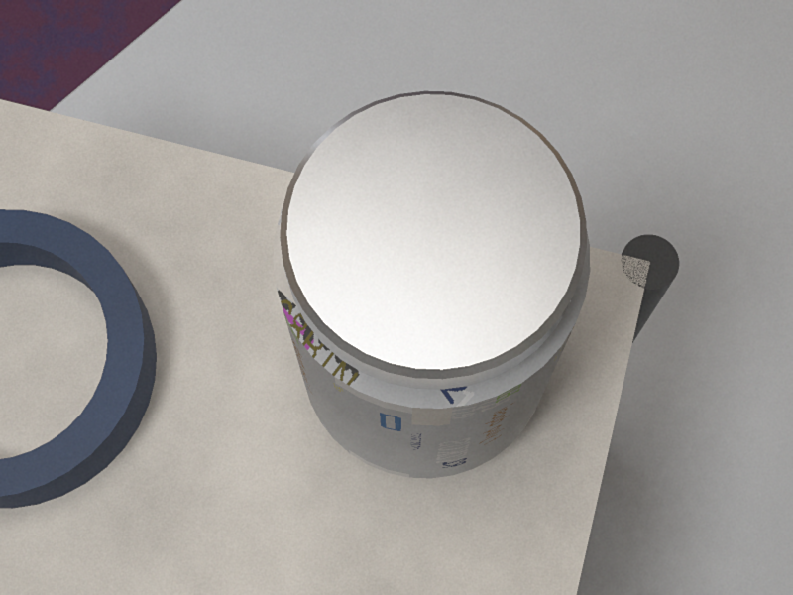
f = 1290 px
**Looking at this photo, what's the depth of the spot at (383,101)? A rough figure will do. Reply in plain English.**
Seen from the camera, the spot at (383,101) lies at a depth of 339 mm.

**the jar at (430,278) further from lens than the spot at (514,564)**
No.

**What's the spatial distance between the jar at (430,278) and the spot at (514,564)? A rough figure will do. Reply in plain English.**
In the real scene, the jar at (430,278) and the spot at (514,564) are separated by 150 mm, point to point.

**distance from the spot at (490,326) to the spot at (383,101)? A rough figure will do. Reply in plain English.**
The spot at (490,326) and the spot at (383,101) are 67 mm apart.

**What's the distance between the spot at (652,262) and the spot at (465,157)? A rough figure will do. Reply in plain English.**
The distance of the spot at (652,262) from the spot at (465,157) is about 155 mm.

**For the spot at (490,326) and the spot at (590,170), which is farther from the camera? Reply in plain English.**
Of the two, the spot at (490,326) and the spot at (590,170), the farther is the spot at (590,170).

